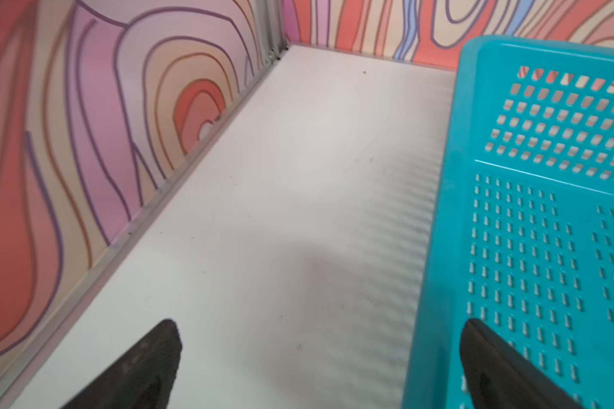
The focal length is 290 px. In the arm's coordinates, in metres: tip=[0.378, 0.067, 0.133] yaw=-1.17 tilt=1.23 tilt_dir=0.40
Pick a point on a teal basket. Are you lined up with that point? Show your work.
Teal basket: pixel (580, 250)
Going straight down, the gripper lands at: (319, 401)
Error right in the picture ≈ 0.210 m
Error up in the picture ≈ 0.086 m
Picture right, in the arm's axes = (cos(yaw), sin(yaw)) = (cos(-1.17), sin(-1.17)) = (0.390, -0.921)
Picture up, in the arm's axes = (-sin(yaw), cos(yaw)) = (0.921, 0.390)
Move = error right · picture right + error up · picture up = 0.210 · (0.390, -0.921) + 0.086 · (0.921, 0.390) = (0.161, -0.160) m
Goal = tip + move = (0.378, 0.067) + (0.161, -0.160) = (0.539, -0.093) m
Distance to move = √(0.161² + (-0.160)²) = 0.227 m
Lined up (within 0.02 m)? 0.227 ≥ 0.02, so no
